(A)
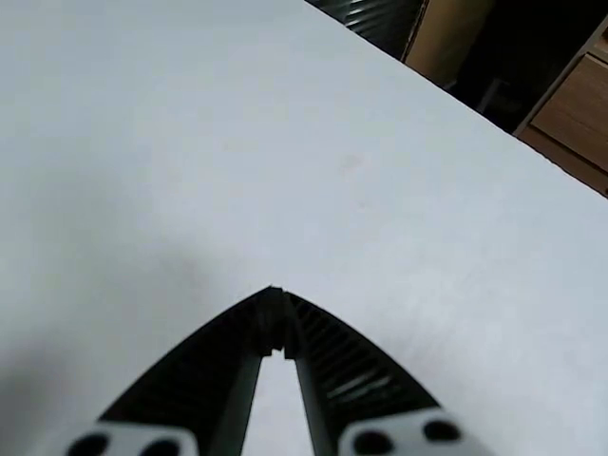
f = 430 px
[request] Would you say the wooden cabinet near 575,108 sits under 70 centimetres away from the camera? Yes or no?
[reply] no
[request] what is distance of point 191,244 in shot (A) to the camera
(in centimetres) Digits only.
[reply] 22.8
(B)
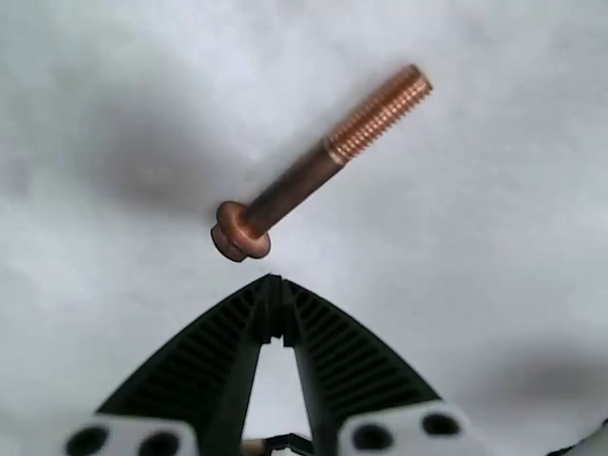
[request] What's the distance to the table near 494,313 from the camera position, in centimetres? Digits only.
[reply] 16.3
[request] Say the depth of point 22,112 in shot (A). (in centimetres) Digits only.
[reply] 25.6
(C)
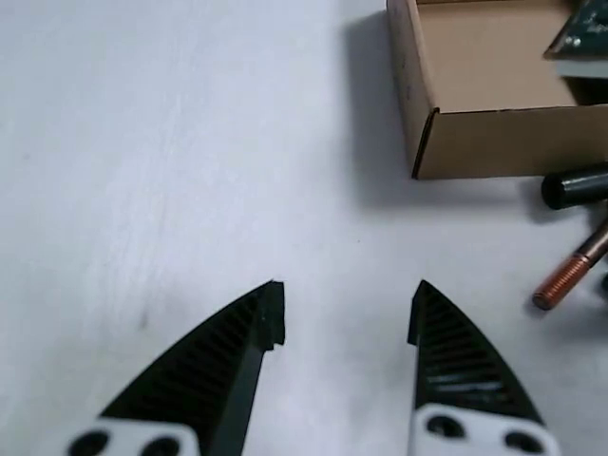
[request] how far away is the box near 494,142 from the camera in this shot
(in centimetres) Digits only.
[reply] 19.9
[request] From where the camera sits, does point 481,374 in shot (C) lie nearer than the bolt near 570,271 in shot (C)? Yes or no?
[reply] yes
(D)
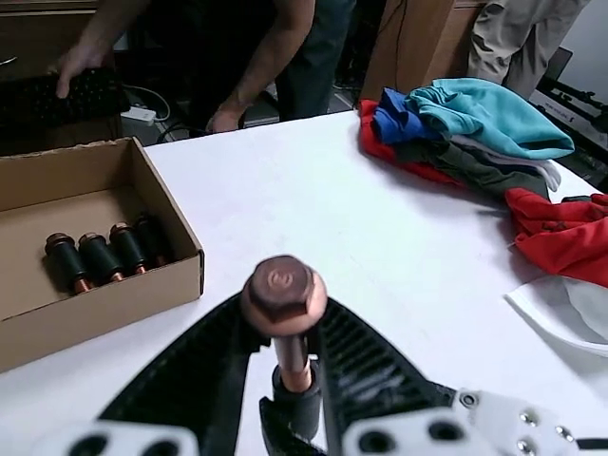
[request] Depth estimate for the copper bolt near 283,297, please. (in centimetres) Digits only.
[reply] 11.1
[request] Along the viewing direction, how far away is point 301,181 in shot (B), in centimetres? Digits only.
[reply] 12.8
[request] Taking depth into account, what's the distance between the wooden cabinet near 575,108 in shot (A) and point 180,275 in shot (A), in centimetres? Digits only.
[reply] 103.7
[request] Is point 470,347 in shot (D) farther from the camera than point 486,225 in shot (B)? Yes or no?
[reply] yes
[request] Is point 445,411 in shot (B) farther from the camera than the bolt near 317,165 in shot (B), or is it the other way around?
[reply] bolt near 317,165 in shot (B)
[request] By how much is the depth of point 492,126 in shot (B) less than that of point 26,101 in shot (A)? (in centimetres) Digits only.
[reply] 14.3
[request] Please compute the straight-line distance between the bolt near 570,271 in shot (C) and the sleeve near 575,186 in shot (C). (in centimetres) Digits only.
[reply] 4.1
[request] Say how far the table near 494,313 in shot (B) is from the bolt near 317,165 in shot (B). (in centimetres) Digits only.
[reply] 9.3
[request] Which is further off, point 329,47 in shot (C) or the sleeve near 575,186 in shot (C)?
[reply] point 329,47 in shot (C)
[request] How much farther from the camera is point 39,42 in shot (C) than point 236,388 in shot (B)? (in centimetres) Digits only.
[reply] 21.1
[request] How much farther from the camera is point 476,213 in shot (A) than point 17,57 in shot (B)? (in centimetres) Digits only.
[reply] 18.8
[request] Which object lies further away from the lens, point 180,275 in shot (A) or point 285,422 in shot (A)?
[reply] point 180,275 in shot (A)
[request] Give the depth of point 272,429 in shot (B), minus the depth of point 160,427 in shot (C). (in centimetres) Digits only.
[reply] 15.5
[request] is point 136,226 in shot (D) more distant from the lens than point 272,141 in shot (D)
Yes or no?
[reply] no
